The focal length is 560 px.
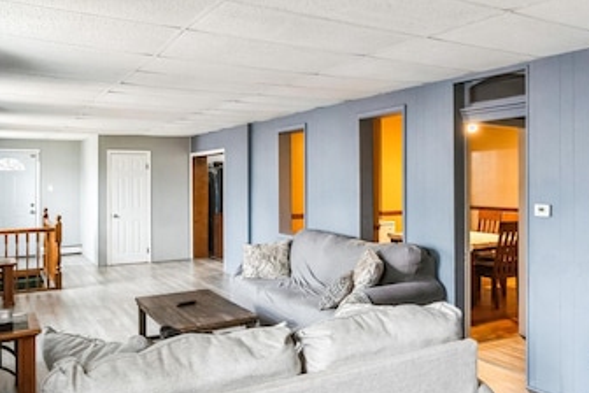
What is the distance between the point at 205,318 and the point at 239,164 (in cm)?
441

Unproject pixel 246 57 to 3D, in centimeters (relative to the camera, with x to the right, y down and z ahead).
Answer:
(-31, -93, 392)

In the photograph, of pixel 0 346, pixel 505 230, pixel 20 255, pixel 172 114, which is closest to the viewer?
pixel 0 346

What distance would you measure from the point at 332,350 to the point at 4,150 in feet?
37.4

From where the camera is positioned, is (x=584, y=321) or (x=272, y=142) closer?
(x=584, y=321)

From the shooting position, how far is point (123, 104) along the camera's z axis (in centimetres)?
633

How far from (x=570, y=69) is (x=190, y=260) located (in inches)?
331

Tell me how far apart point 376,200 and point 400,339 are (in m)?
3.92

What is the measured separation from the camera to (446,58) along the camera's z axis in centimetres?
381

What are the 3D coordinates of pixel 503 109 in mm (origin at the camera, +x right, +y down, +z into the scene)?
(1594, -657, 4131)

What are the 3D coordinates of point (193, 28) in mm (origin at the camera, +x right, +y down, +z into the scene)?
(-544, -926, 3280)

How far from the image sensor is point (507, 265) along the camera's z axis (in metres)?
5.91

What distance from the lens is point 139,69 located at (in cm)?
442

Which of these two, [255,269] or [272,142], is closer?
[255,269]

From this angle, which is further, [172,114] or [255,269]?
[172,114]

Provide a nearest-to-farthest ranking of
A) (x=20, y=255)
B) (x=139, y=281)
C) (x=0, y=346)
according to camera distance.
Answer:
(x=0, y=346) → (x=139, y=281) → (x=20, y=255)

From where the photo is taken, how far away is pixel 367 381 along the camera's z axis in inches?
74.3

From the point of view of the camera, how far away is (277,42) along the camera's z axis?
3530 mm

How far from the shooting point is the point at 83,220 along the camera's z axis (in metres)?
11.9

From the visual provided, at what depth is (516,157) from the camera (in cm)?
774

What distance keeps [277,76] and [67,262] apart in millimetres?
7897

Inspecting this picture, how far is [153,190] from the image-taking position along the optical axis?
10.6 meters

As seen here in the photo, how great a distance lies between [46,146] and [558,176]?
10793mm
